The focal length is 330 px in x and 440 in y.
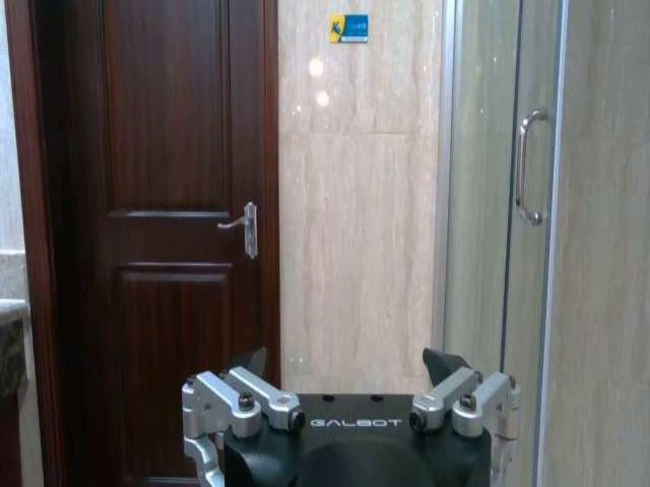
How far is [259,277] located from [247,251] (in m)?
0.08

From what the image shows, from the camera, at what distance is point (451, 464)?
0.10 meters

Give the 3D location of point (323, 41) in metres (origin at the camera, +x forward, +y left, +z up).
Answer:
(1.002, 0.004, 0.469)

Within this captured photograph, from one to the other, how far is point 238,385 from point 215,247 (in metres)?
1.06

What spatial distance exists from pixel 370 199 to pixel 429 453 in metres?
0.94

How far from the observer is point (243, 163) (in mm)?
1119

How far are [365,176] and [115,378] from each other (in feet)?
3.42

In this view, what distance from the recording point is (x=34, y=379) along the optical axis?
1090 millimetres

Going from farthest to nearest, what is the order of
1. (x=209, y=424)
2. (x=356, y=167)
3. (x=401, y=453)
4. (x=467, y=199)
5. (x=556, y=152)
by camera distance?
(x=356, y=167)
(x=467, y=199)
(x=556, y=152)
(x=209, y=424)
(x=401, y=453)

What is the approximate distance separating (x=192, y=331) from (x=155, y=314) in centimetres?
13.7

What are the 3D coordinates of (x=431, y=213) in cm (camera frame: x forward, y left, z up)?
(102.6, -33.2, 7.7)

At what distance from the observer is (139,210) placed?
113.9cm

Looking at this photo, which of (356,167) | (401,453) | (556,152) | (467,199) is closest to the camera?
(401,453)

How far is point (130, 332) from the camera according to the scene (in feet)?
3.85

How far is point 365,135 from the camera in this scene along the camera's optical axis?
101.6 cm

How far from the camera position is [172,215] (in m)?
1.14

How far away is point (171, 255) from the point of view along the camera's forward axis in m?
1.15

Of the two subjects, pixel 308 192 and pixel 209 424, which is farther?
pixel 308 192

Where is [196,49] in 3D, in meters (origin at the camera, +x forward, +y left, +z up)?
(1.093, 0.425, 0.490)

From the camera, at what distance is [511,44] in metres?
0.68

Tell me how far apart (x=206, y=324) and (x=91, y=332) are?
414 mm

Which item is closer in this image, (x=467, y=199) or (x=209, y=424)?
(x=209, y=424)

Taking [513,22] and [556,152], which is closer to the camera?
[556,152]
